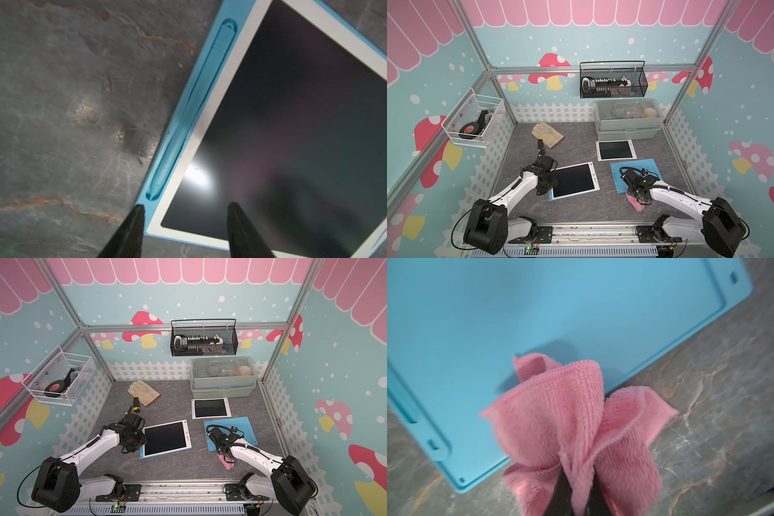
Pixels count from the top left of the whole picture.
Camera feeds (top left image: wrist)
### Determine the lateral and vertical displacement of the end effector required to align it with the tablet located at 311,127 in the end effector's frame. (Unit: centimetres) Use a full sentence.
In the wrist camera view, aligning the jaws with the tablet located at 311,127 takes a move of 9.7 cm to the right and 2.2 cm up.

### What is the forward (approach-axis) distance from the jaw tips to the tablet located at 311,127 (centimetres)? Use a full sentence.
The approach depth from the fingertips to the tablet located at 311,127 is about 5.3 cm.

